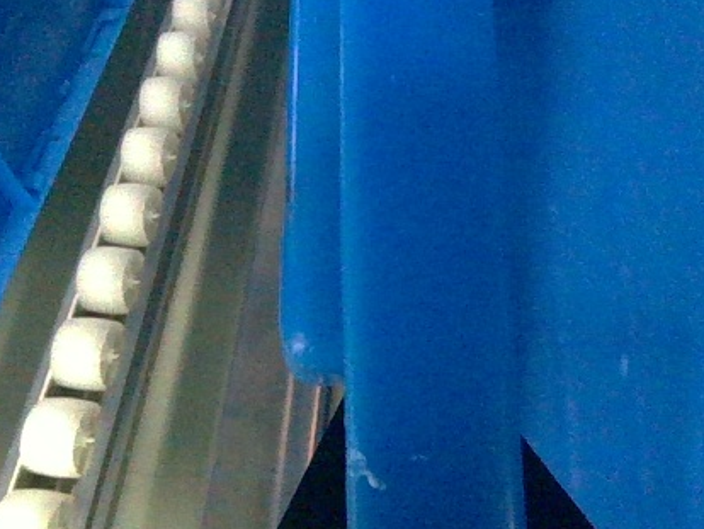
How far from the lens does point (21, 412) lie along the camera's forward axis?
29.3cm

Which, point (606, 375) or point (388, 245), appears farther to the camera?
point (606, 375)

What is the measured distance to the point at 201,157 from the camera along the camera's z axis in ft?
1.152

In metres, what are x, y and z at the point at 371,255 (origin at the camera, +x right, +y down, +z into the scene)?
(0.002, -0.001, 0.063)

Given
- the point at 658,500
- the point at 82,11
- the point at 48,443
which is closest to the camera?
the point at 658,500

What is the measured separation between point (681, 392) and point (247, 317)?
155 millimetres

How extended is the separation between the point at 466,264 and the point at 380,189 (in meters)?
0.011

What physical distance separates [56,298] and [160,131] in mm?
96

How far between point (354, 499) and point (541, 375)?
15.6 centimetres

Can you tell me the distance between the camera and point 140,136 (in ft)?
1.108

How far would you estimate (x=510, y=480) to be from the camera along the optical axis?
6.4 cm

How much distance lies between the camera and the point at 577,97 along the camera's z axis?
0.735ft

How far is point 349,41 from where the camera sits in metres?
0.066

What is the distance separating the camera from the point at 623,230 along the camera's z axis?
21.6 cm

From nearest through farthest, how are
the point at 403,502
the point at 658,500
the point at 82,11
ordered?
the point at 403,502 < the point at 658,500 < the point at 82,11

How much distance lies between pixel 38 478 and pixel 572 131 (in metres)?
0.237

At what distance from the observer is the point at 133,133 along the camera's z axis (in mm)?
339

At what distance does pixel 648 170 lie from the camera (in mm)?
219

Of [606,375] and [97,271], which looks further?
[97,271]

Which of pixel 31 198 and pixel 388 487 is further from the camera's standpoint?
pixel 31 198

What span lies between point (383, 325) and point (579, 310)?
16.3cm

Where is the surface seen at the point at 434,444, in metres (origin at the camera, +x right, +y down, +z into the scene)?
(0.008, 0.017, 0.063)

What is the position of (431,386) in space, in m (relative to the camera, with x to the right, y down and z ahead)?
(0.007, 0.011, 0.063)
